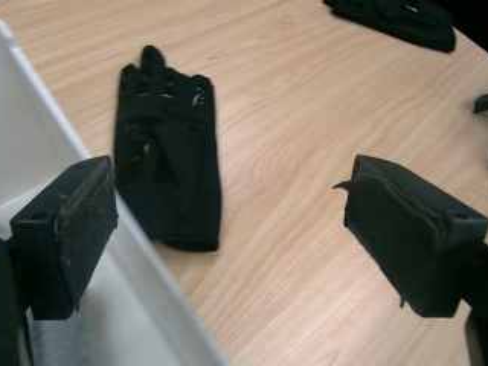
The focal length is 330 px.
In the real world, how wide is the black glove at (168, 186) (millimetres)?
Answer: 90 mm
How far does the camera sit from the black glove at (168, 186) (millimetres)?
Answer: 278 mm
